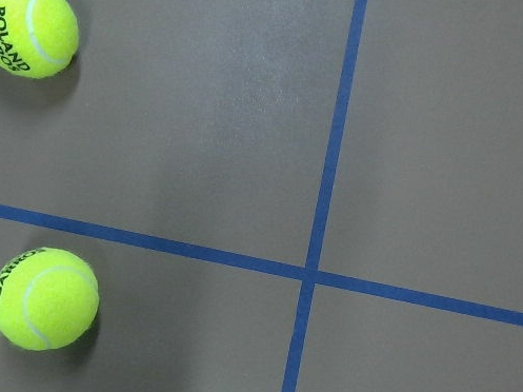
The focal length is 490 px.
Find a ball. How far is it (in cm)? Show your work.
Location: (44, 298)
Opposite edges: (44, 248), (44, 349)
Span in the image = 349 - 248 = 101 px
Actual span ~ 6.5 cm
Depth = focal length * actual span / span in the image = 490 * 6.5 / 101 = 31.5 cm
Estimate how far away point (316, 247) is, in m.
0.377
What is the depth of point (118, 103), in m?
0.385
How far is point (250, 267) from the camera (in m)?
0.373
